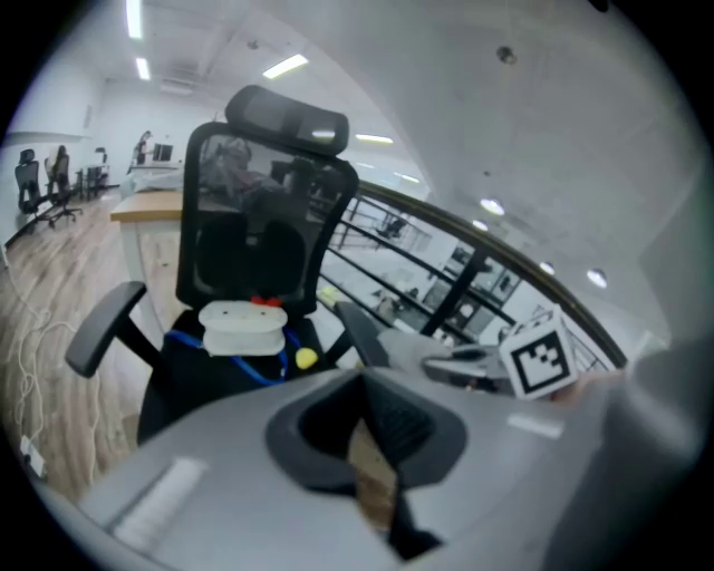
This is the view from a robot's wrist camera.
Is the spot at pixel (301, 163) further away from the camera than the spot at pixel (454, 371)? Answer yes or no.
Answer: yes
Which object, the spot at pixel (325, 231) or the spot at pixel (326, 276), has more distance to the camera? Tell me briefly.
Answer: I think the spot at pixel (326, 276).
Tell me the distance from the viewpoint to the spot at pixel (315, 172). I need it in centimetres. Tell me briefly.
Answer: Its depth is about 43.9 cm.
The spot at pixel (212, 269) from the spot at pixel (326, 276), distance (centimetres)? Tell me briefly.
Answer: Roughly 66.5 cm in a straight line.
